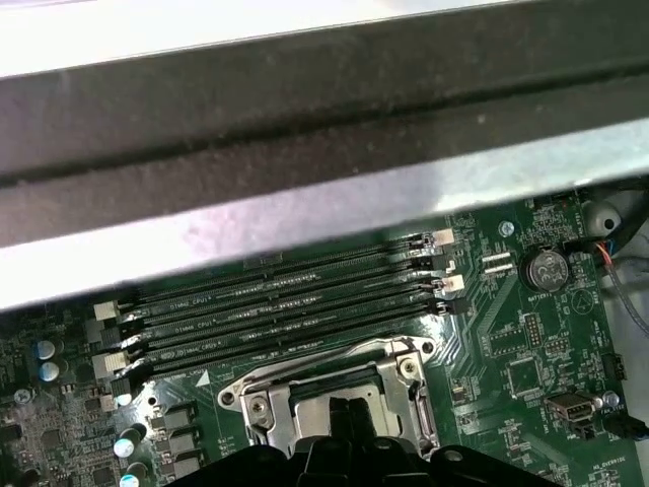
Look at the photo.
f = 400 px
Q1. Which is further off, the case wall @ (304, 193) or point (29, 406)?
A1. Point (29, 406).

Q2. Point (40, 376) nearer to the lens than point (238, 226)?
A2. Nope.

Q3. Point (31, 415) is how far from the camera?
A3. 6.6 in.

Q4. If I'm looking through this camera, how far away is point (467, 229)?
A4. 7.7 in.

